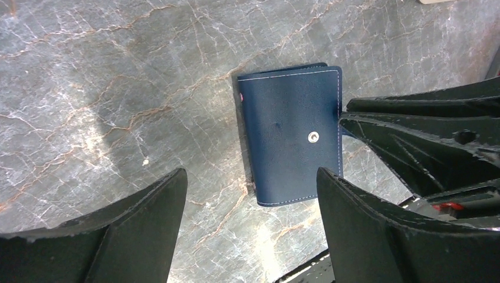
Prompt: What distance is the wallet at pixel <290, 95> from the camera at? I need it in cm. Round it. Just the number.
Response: 19

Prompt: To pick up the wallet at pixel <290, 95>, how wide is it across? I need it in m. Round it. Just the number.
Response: 0.07

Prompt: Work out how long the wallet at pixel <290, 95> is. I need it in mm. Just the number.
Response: 107

